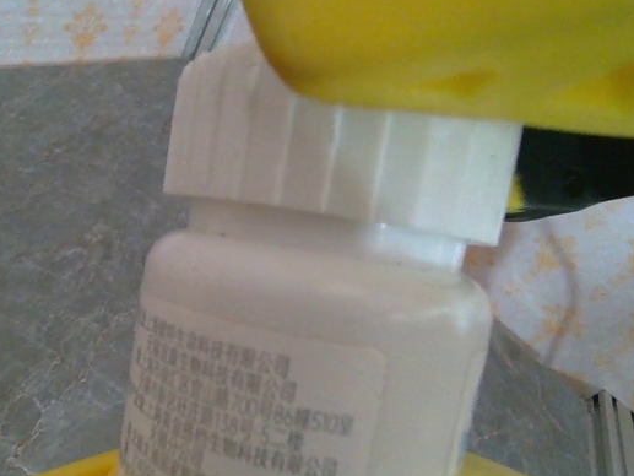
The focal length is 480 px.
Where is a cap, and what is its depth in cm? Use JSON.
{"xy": [253, 141], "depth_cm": 5.3}
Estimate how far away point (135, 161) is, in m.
0.471
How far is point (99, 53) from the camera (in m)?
0.570
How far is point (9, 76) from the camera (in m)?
0.465
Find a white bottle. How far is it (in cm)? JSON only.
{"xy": [312, 340], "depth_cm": 4.9}
